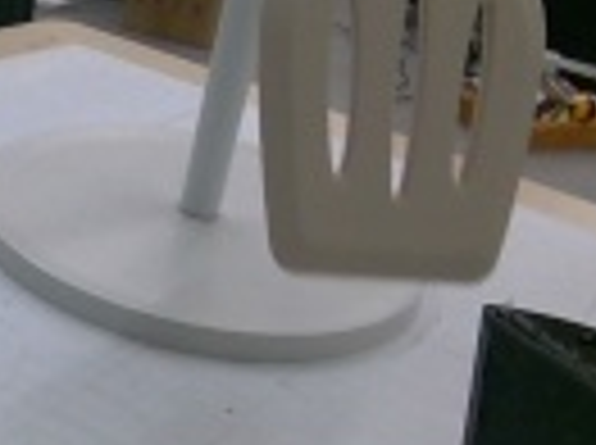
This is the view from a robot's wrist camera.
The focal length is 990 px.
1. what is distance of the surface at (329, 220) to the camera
~26.4 cm
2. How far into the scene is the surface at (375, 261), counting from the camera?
~27.2 cm
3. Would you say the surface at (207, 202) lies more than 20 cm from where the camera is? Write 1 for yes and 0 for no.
1
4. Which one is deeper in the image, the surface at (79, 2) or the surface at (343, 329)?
the surface at (79, 2)
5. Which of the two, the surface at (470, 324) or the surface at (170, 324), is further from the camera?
the surface at (470, 324)
